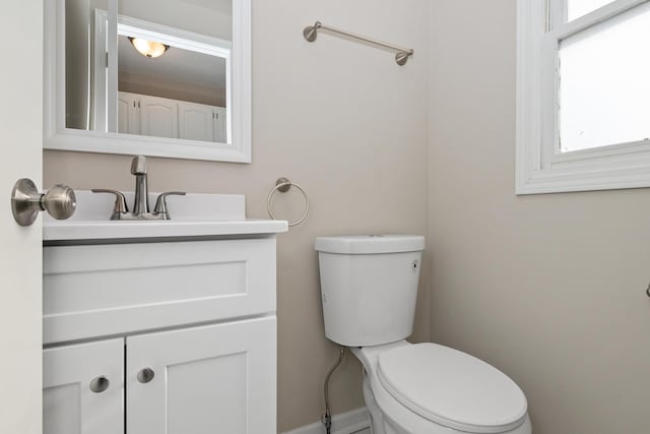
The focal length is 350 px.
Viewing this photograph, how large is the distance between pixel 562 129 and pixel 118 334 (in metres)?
1.39

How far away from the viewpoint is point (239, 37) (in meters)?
1.21

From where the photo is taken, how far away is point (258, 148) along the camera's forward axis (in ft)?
4.12

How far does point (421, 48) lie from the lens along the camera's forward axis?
5.32 ft

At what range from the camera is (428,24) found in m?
1.64

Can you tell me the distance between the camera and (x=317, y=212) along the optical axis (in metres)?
1.36

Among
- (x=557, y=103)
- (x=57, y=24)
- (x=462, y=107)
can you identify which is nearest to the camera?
(x=57, y=24)

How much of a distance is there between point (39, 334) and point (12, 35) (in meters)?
0.40

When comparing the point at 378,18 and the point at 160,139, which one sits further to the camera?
the point at 378,18

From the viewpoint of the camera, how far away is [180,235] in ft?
2.30

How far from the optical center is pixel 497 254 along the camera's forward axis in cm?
131

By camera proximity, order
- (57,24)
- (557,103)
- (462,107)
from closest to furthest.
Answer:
(57,24) → (557,103) → (462,107)

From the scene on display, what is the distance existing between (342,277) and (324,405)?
1.83 ft

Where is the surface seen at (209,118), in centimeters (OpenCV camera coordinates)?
(-39, -33, 119)

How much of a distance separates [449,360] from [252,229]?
2.48ft

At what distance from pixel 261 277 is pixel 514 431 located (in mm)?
685

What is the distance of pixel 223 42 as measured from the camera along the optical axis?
1202 mm

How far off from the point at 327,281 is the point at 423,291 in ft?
1.87

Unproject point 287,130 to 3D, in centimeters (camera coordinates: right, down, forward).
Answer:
(-14, -32, 131)

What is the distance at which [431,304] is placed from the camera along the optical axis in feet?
5.31

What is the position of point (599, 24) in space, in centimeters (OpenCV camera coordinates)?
(85, -60, 109)

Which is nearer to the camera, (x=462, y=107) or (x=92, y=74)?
(x=92, y=74)
